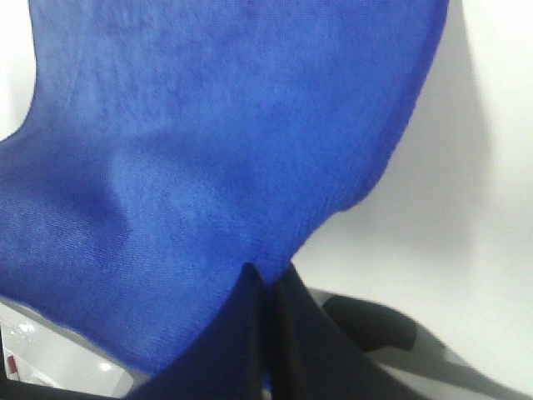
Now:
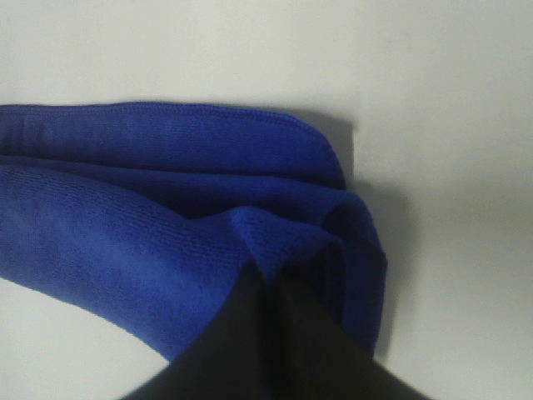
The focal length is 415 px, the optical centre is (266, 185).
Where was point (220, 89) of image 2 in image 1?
out of view
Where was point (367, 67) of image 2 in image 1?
out of view
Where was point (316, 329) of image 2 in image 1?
on the gripper
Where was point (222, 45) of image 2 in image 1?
out of view
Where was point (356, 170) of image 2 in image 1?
out of view
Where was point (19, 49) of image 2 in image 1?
out of view
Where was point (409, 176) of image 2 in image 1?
out of view
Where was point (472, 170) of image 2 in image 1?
out of view
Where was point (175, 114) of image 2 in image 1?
out of view
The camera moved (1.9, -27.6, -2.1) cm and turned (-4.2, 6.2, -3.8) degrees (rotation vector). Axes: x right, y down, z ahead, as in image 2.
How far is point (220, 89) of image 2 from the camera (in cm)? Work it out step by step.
In image 1: out of view, so can't triangulate
Estimated depth ~ 17.5 cm
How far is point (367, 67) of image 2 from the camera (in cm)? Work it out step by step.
In image 1: out of view, so can't triangulate
Estimated depth ~ 14.7 cm
